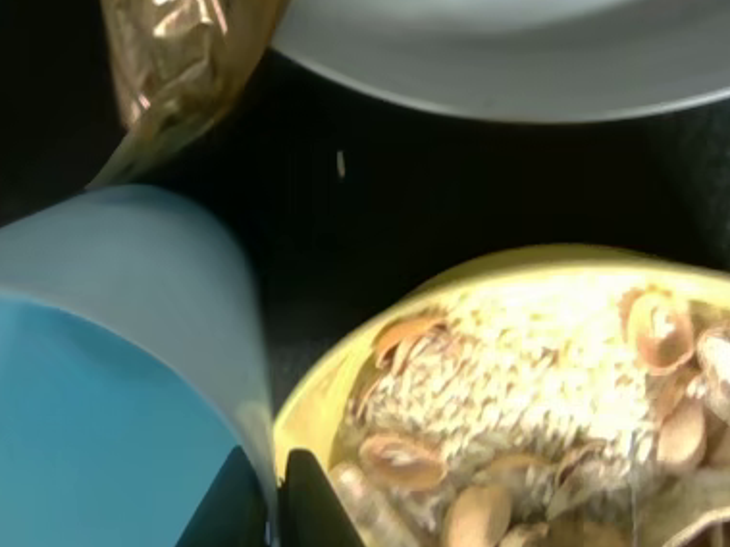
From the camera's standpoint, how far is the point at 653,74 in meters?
0.118

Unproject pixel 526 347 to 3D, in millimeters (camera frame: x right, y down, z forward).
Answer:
(35, 16, 146)

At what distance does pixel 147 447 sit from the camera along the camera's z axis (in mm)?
133

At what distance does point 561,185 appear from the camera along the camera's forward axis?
0.452ft

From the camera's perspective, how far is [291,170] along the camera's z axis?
145 millimetres

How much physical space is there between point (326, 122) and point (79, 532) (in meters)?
0.100

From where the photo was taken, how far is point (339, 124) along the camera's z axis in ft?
0.458

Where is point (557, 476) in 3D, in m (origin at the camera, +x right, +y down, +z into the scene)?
(0.043, 0.046, 0.150)

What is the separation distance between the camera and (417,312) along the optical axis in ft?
0.475

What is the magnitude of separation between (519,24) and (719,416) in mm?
90

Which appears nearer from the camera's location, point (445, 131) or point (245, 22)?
point (245, 22)

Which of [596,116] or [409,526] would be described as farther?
[409,526]

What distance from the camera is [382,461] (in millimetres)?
150

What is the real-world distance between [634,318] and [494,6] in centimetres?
7.1

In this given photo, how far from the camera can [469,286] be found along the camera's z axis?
5.47 inches

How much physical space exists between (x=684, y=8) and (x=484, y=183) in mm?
47

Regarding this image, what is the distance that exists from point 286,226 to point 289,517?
0.088 meters

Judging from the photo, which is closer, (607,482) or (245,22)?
(245,22)

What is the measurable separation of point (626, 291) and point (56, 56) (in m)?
0.142

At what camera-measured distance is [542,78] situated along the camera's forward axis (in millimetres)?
122

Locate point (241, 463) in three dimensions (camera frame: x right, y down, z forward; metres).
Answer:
(-0.017, 0.026, 0.085)
